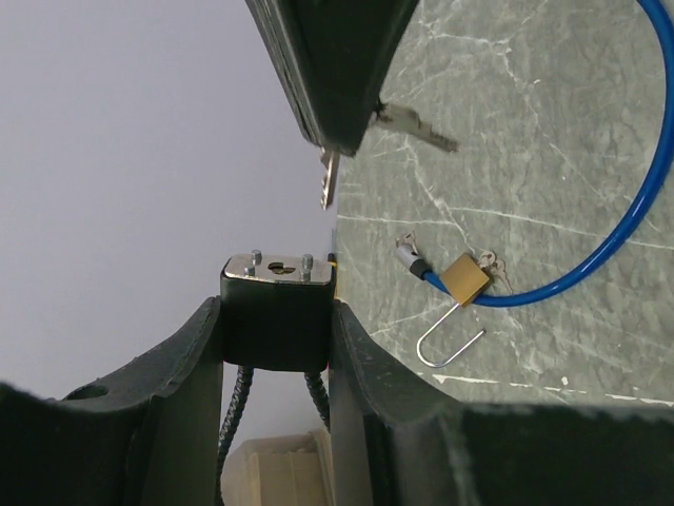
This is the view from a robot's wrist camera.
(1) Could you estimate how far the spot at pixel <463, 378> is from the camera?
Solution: Roughly 547 millimetres.
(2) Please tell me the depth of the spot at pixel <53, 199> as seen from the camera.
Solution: Roughly 628 millimetres.
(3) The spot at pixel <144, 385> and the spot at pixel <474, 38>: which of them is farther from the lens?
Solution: The spot at pixel <474, 38>.
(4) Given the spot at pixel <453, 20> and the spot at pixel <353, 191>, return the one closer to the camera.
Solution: The spot at pixel <453, 20>.
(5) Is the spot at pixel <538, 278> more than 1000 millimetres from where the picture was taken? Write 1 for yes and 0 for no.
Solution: 0
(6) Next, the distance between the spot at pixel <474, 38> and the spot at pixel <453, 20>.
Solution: Roughly 69 millimetres.
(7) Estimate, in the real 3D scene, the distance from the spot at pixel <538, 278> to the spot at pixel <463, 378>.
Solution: Roughly 148 millimetres.
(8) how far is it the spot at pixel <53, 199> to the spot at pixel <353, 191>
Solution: Roughly 492 millimetres.
